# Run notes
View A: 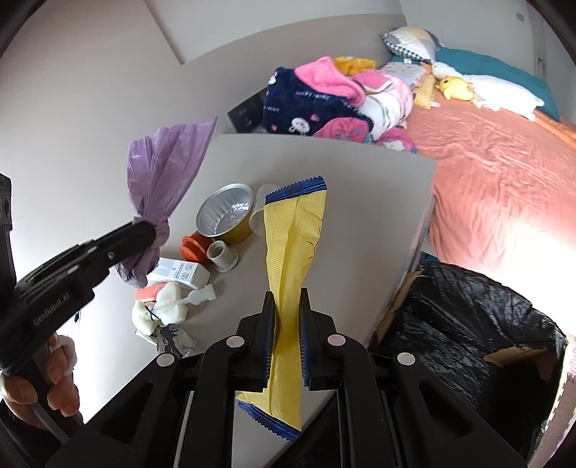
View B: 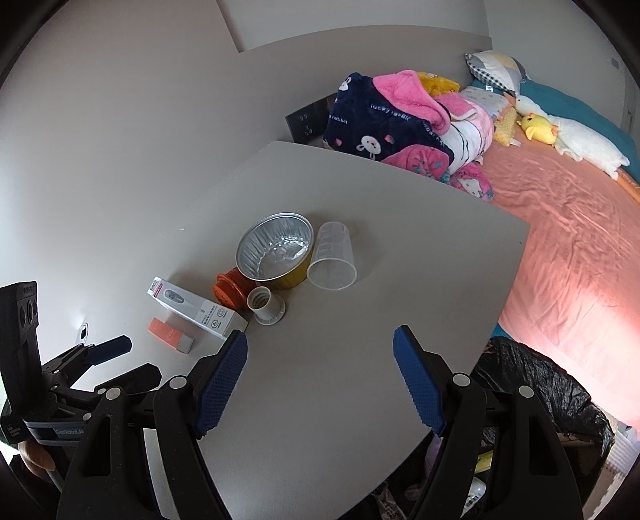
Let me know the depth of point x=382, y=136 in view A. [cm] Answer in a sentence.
Point x=382, y=136 in view A sits about 60.0 cm away.
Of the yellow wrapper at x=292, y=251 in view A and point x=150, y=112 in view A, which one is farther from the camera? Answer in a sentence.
Point x=150, y=112 in view A is the farther one.
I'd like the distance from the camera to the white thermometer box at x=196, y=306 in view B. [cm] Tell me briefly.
About 22.4 cm.
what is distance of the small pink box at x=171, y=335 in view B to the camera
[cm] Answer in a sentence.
The small pink box at x=171, y=335 in view B sits about 22.1 cm away.
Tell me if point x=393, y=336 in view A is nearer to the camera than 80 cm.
yes
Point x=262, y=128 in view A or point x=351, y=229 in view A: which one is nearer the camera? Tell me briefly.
Point x=351, y=229 in view A.
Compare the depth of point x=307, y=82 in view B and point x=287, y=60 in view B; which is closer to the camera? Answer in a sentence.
Point x=287, y=60 in view B is closer to the camera.
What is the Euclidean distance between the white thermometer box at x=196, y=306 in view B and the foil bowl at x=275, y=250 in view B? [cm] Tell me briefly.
Around 10.9 cm.
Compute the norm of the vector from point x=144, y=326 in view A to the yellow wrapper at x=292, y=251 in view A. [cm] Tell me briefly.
Best guess: 21.4 cm.
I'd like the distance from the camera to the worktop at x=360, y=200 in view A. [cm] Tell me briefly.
Depth: 25.3 cm.
